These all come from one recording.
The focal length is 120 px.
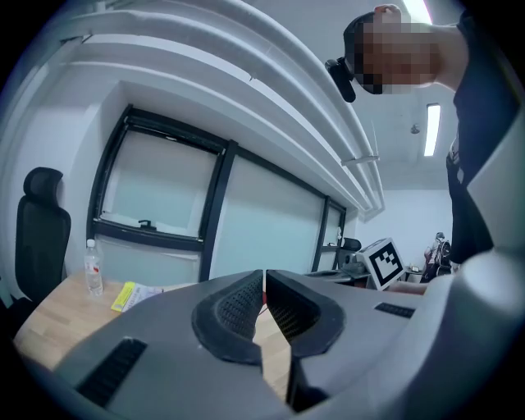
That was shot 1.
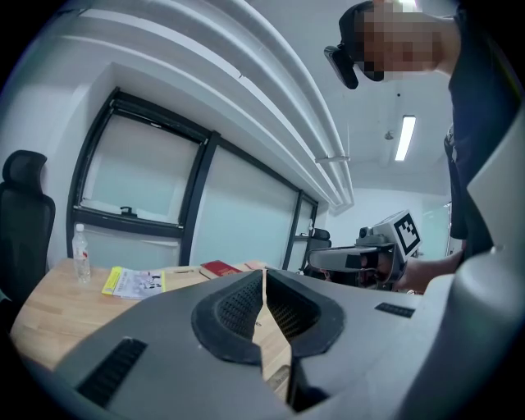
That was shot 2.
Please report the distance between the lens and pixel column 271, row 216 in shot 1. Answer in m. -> 1.41
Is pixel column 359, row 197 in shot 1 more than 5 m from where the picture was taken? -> no
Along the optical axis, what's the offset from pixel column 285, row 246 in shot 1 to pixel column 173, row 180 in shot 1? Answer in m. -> -0.75
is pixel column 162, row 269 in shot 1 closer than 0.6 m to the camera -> no
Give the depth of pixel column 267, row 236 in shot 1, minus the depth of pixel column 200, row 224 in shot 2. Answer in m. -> 0.30
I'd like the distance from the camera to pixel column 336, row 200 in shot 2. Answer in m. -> 3.27
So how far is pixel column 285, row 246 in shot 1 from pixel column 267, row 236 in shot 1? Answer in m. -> 0.34
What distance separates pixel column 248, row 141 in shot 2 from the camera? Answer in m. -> 1.10
